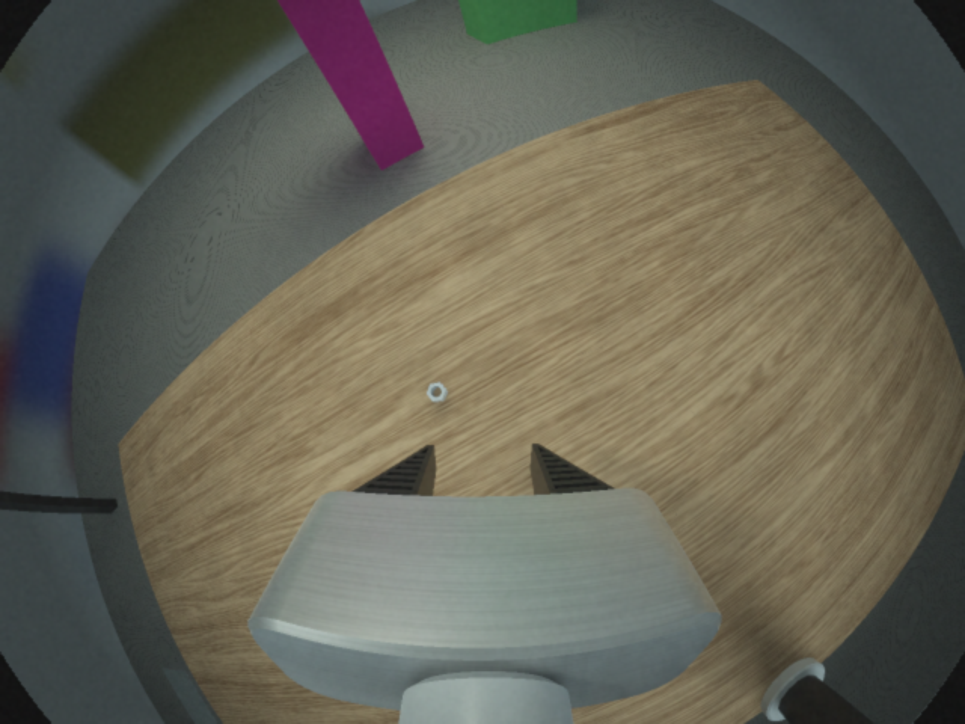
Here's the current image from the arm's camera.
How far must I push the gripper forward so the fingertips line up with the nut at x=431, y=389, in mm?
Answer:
It's 145 mm.
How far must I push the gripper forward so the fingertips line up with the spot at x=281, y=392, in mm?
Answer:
It's 178 mm.
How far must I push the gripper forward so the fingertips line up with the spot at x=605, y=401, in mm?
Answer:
It's 118 mm.
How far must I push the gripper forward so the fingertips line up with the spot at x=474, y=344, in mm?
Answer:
It's 166 mm.
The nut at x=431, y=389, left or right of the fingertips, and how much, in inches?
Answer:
Something like 1.8 in left.
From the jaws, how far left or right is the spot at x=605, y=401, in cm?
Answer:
10.9 cm right, approximately.
